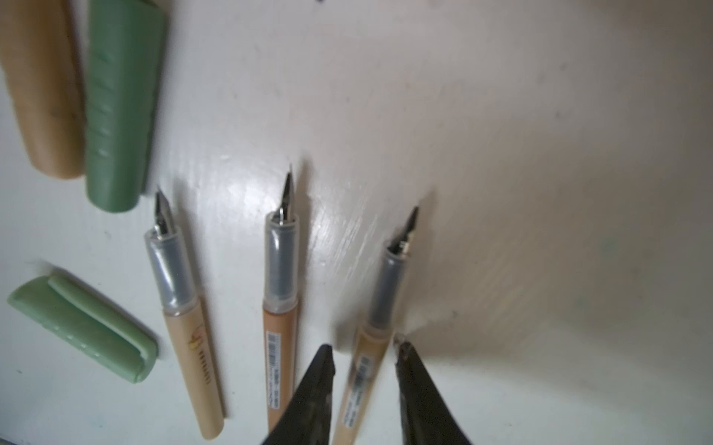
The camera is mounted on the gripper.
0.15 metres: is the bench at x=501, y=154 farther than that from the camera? no
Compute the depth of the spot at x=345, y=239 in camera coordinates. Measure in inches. ~3.2 inches
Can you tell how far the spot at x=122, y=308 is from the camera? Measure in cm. ~10.9 centimetres
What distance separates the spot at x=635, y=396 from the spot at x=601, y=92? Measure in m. ~0.105 metres
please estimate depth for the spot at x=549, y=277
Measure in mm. ~78 millimetres
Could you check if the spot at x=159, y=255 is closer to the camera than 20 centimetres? yes
